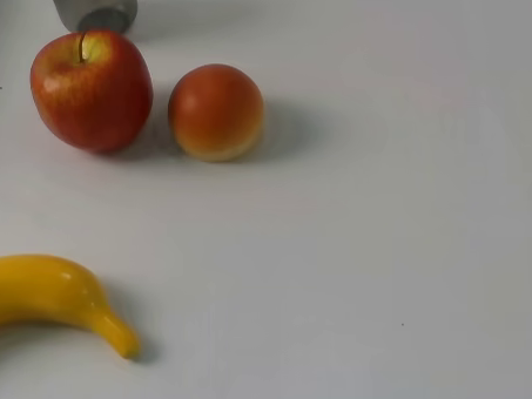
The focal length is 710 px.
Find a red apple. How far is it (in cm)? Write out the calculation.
Position in the image: (92, 89)
Opposite edges: (82, 33), (102, 152)
Apparent size = √((102 − 82)² + (152 − 33)²) = 121 px
True size ≈ 8.0 cm
Distance from the camera = focal length × true size ÷ apparent size = 710 × 8.0 ÷ 121 = 46.9 cm
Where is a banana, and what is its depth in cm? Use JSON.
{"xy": [21, 286], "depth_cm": 39.3}
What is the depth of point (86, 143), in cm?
47.3
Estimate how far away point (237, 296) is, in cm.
41.6
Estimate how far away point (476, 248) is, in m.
0.429
